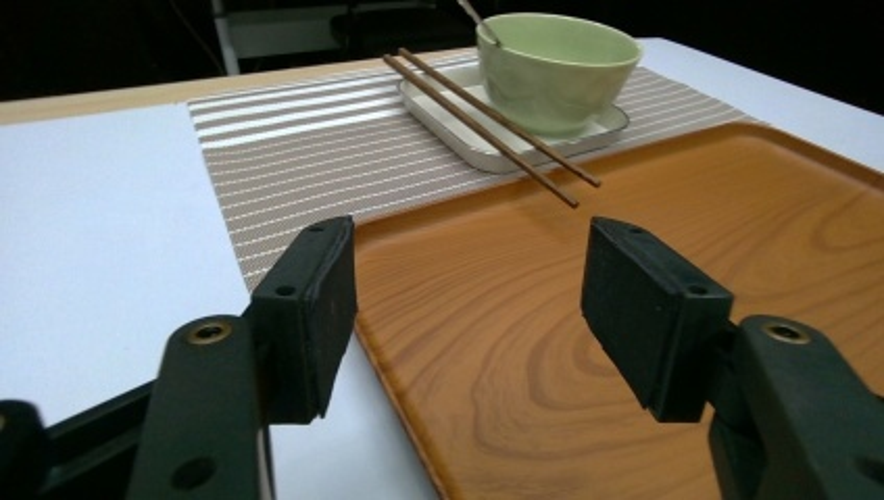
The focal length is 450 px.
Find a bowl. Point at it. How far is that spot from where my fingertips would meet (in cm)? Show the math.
Where the fingertips would meet: at (482, 258), depth: about 11.2 cm
Bowl: at (559, 65), depth: about 29.2 cm
Forward = object depth - fingertip depth = 29.2 - 11.2 = 18.0 cm
Right of the fingertips: about 6.6 cm
Down from the fingertips: about -12.1 cm
Straight-line distance = sqrt(forward^2 + right^2 + down^2) = sqrt(18.0^2 + 6.6^2 + (-12.1)^2) = 22.7 cm
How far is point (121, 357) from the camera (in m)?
0.18
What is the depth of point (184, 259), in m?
0.22
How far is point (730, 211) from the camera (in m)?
0.29
